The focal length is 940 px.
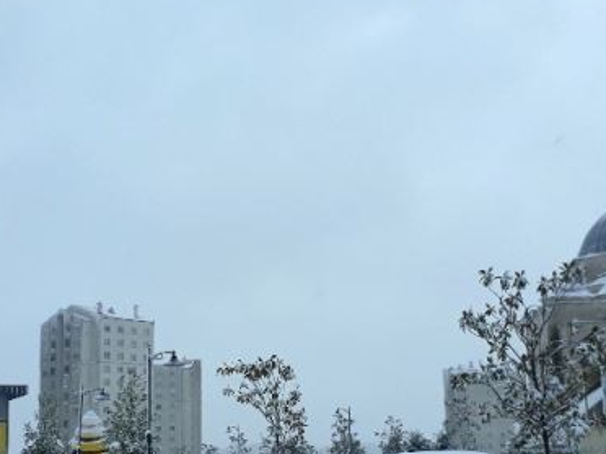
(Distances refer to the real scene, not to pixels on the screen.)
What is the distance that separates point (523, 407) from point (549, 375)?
1237mm

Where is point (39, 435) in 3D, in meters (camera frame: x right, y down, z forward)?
(-13.02, 10.36, 46.34)

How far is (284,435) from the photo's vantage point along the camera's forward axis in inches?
1267

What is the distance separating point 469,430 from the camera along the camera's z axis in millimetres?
66767

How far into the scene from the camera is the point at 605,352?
20.8 meters

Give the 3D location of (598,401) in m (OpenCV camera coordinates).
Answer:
(19.20, 11.33, 59.86)

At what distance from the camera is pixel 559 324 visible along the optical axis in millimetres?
67708

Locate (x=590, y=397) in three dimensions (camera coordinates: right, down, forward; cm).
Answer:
(1920, 1143, 6158)

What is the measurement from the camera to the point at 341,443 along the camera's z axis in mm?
55272

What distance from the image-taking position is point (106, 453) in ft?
112

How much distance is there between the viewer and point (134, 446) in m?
31.2

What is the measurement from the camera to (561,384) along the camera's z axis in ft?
67.3

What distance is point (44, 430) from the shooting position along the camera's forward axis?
45.6 meters
